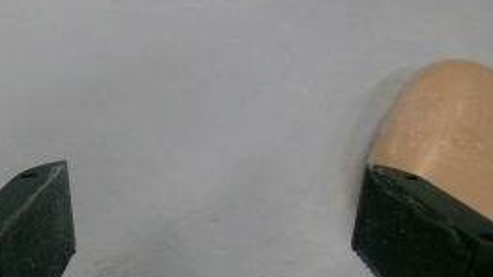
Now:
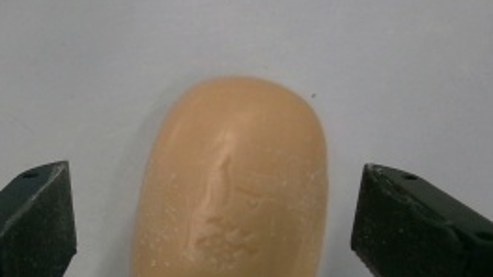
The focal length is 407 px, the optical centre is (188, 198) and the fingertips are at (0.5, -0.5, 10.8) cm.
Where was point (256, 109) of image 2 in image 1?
[484, 90]
